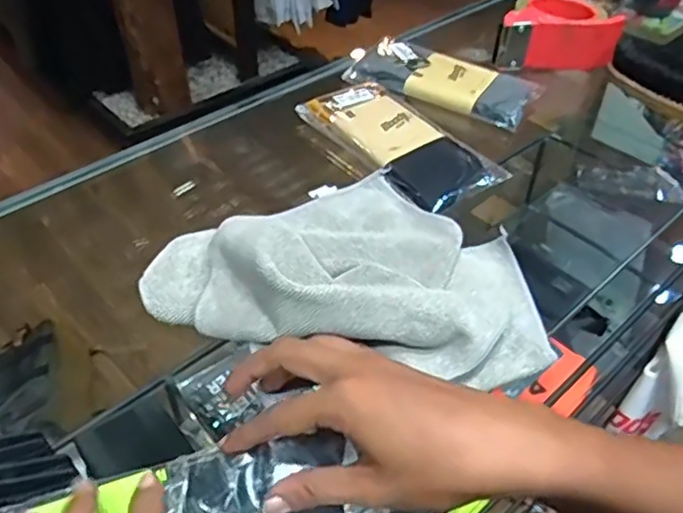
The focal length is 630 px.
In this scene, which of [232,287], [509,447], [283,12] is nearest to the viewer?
[509,447]

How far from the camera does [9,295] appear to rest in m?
1.97

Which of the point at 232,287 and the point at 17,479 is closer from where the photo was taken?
the point at 232,287

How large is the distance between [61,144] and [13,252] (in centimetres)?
57.6

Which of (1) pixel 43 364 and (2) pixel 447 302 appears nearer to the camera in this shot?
(2) pixel 447 302

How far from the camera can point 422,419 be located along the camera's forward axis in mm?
312

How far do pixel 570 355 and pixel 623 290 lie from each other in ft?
1.18

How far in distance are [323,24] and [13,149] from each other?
135.7 centimetres

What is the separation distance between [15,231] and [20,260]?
0.11 meters

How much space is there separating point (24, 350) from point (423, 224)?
56.49 inches

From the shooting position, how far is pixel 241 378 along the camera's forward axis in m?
0.37

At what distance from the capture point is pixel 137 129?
2.49 m

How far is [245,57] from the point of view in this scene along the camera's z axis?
2.68 m

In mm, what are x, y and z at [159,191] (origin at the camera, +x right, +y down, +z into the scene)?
(-633, -224, 2187)

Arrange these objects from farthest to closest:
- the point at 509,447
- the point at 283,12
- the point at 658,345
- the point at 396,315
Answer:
the point at 283,12 → the point at 658,345 → the point at 396,315 → the point at 509,447

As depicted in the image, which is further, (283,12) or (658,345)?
(283,12)

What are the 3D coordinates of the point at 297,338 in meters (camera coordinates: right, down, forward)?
(-0.026, 0.048, 0.369)

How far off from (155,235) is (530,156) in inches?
44.47

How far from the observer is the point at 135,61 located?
2.32 meters

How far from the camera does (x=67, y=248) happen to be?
205.0cm

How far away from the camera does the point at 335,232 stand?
0.52 m

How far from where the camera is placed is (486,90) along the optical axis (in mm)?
681

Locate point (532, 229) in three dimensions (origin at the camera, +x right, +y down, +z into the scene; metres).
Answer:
(0.427, -0.059, 1.407)
